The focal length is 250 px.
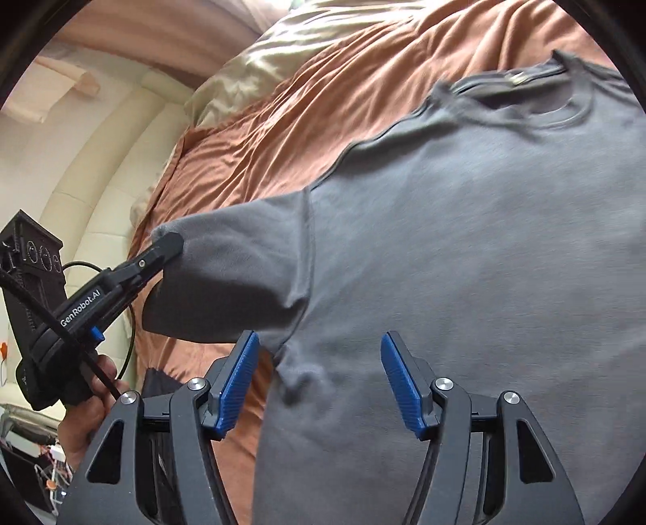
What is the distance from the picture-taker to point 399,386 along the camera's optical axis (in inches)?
3.37

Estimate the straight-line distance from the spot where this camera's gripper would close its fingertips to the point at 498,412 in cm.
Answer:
9.3

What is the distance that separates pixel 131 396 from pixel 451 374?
14.9 cm

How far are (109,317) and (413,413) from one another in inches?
7.81

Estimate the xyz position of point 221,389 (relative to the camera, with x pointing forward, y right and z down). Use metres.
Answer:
(0.073, -0.033, 0.039)

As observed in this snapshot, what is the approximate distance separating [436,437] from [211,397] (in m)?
0.07

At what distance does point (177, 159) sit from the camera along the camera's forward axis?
62.2cm

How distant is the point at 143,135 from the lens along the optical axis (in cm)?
89.0

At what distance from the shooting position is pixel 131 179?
0.82m

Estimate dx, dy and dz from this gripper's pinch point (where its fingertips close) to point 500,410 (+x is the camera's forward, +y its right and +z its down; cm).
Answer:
(-7.2, 5.8, 0.9)

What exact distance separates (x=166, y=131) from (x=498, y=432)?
4.831 ft

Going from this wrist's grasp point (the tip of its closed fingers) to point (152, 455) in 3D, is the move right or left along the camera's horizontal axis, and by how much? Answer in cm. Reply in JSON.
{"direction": "left", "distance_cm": 5.6}

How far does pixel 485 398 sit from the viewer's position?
0.220 ft

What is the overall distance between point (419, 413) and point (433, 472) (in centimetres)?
2.5

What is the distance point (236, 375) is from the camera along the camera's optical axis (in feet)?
0.27

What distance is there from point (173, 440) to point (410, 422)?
7.4cm

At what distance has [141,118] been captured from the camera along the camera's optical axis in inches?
35.02

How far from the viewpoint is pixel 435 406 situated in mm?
68

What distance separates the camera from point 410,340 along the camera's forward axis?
14.1 centimetres

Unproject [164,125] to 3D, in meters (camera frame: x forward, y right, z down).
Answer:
(0.965, -0.825, -0.772)

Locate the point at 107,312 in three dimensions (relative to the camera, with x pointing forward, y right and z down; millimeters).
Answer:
(132, -155, 30)
